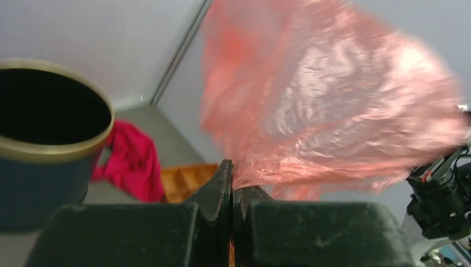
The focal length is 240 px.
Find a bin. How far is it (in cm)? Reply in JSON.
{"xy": [58, 114], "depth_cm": 52.7}
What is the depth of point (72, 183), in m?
0.47
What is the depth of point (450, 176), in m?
0.33
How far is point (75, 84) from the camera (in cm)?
49.4
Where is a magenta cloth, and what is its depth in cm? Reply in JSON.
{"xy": [131, 169], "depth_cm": 69.0}
